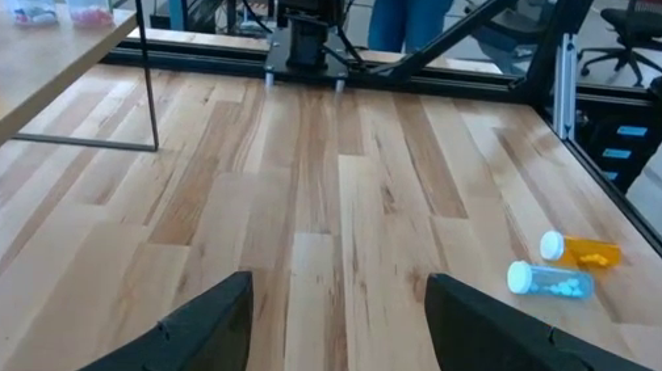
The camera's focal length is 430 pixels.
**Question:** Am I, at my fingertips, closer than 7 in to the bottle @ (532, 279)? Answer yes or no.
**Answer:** No.

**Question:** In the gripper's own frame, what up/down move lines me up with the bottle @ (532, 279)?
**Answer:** 4.2 in down.

